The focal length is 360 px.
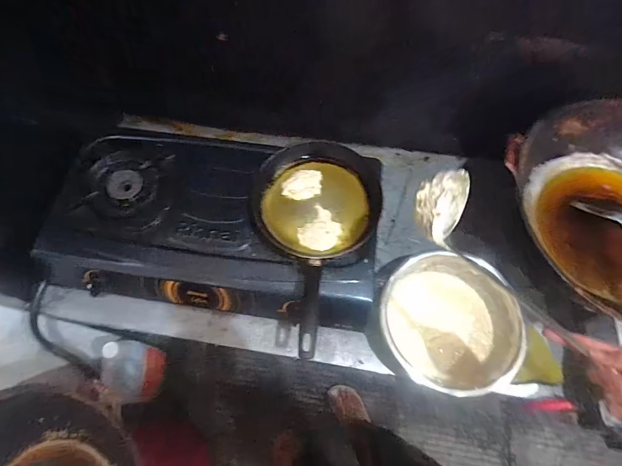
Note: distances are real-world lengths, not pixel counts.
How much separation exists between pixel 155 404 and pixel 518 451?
1.251 m

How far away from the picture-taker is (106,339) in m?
1.148

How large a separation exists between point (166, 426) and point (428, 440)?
91.1cm

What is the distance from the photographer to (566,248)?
0.715 meters

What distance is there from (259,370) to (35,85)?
3.566 ft

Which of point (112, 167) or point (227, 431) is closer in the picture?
point (112, 167)

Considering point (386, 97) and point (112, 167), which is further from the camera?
point (386, 97)

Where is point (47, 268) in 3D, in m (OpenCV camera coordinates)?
(-0.566, 0.075, 0.751)

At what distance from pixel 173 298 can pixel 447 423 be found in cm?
107.6

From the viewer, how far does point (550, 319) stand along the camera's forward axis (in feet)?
2.554

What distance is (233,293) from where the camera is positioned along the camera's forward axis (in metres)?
0.710

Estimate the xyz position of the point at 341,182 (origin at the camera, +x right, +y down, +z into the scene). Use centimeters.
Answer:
(6.1, -10.2, 72.0)

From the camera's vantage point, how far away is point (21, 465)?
680 mm

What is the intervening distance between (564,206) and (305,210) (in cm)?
52.7

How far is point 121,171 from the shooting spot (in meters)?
0.766

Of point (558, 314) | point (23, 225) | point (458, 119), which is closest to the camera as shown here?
point (23, 225)

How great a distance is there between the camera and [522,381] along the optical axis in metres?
0.753

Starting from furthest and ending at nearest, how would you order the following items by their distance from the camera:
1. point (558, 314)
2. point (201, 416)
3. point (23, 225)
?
1. point (201, 416)
2. point (558, 314)
3. point (23, 225)

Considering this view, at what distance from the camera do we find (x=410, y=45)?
857 mm

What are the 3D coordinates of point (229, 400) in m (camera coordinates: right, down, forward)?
(-0.301, 0.612, 1.297)

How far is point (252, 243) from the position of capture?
722 millimetres

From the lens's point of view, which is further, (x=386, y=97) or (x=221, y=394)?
(x=221, y=394)

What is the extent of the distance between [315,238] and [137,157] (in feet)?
1.427
